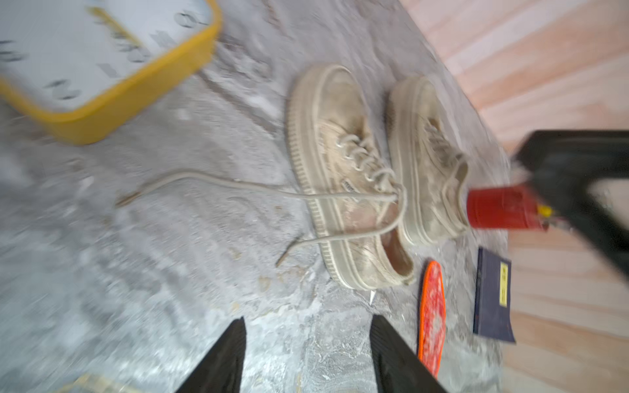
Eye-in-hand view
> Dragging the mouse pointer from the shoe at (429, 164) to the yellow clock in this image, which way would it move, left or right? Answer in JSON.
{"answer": "left"}
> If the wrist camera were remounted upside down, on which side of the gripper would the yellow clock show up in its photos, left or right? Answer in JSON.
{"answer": "right"}
